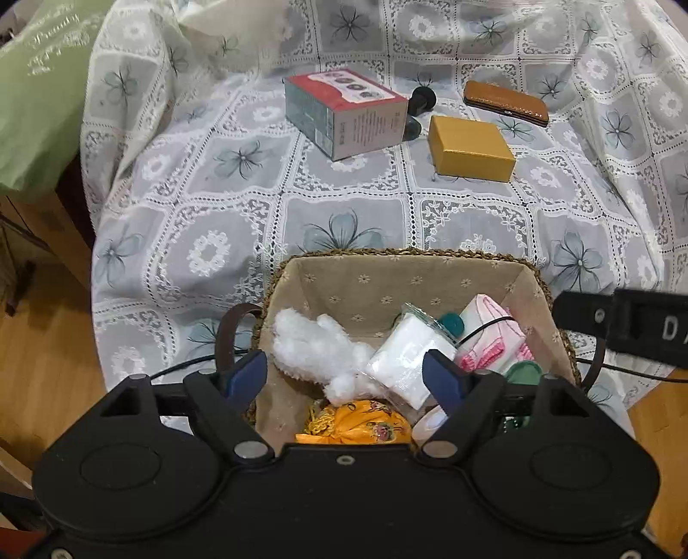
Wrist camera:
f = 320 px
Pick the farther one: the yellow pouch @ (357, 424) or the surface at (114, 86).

the surface at (114, 86)

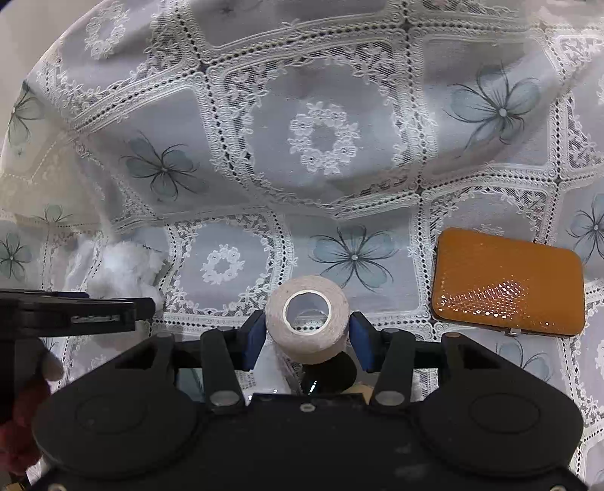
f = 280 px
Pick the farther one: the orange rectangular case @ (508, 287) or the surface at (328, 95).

the orange rectangular case @ (508, 287)

